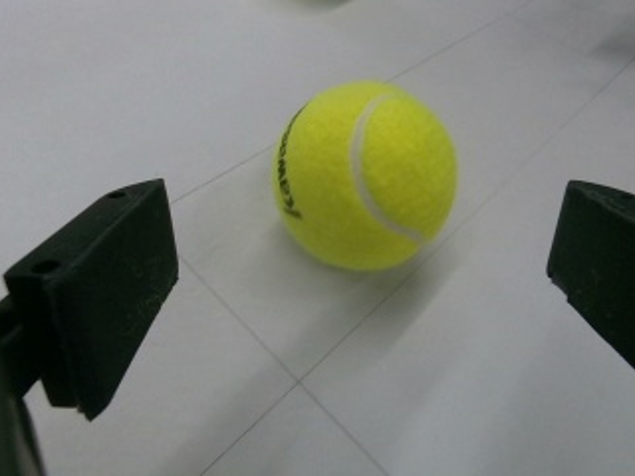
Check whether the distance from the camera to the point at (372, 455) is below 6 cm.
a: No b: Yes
a: No
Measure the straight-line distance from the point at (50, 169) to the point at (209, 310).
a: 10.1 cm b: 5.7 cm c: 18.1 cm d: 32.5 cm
a: 10.1 cm
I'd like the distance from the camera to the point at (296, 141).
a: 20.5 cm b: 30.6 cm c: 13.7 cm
c: 13.7 cm
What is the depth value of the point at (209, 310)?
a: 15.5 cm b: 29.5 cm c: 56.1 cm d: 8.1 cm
a: 15.5 cm
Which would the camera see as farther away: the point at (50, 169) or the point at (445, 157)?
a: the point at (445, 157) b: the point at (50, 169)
b: the point at (50, 169)
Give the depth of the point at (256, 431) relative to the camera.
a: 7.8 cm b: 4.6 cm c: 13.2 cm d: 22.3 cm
c: 13.2 cm
